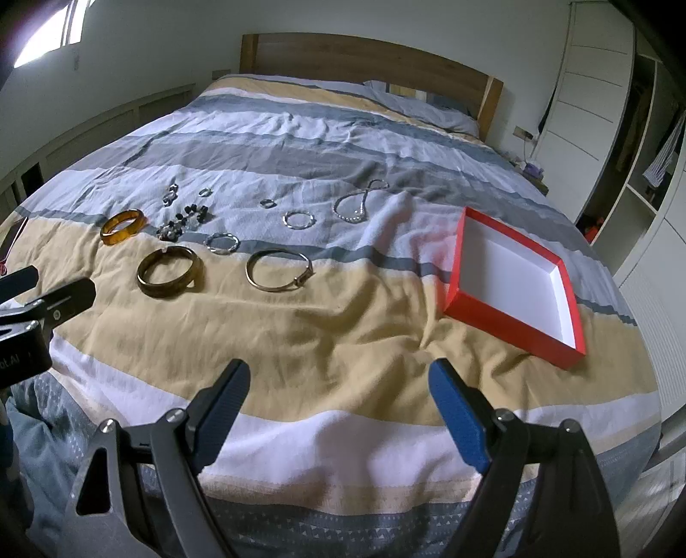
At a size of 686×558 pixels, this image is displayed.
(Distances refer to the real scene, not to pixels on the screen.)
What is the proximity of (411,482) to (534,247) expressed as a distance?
1.285 feet

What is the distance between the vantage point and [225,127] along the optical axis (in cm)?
62.4

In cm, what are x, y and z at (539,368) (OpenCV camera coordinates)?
(22.9, 9.1, 22.7)

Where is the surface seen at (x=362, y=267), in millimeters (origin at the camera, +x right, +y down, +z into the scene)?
(25, -22, 277)

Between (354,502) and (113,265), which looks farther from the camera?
(113,265)

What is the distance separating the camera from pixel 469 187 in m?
0.541

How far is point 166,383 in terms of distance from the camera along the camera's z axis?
159 millimetres

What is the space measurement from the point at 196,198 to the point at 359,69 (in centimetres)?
164.2

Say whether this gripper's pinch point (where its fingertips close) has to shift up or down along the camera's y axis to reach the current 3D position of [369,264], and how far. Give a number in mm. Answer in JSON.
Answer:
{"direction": "up", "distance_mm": 63}

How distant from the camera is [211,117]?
0.725m

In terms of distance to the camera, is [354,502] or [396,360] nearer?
[354,502]

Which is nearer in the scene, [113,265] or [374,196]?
[113,265]

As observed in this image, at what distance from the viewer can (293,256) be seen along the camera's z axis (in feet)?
0.927

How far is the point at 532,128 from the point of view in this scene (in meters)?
1.354

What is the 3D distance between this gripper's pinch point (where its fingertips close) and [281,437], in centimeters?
6.7

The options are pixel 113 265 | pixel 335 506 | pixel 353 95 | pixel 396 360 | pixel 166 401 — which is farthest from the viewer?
pixel 353 95

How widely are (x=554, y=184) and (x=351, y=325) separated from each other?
6.544 feet

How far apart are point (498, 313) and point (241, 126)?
2.631 ft

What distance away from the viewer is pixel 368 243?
0.309m

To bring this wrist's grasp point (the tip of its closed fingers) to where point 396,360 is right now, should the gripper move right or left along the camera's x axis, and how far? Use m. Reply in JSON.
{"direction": "right", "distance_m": 0.046}

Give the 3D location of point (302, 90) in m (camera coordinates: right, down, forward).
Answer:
(-0.200, -1.075, 1.126)

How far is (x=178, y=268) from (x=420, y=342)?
0.861 feet

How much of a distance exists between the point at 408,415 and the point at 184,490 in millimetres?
177

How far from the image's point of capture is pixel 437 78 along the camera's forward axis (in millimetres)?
1250

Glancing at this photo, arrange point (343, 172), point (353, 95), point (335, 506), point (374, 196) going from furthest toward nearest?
point (353, 95) > point (343, 172) > point (374, 196) > point (335, 506)

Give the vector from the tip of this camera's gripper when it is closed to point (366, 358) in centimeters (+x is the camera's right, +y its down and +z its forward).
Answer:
(2.2, 2.1, 8.3)

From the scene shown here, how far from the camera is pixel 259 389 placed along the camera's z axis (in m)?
0.176
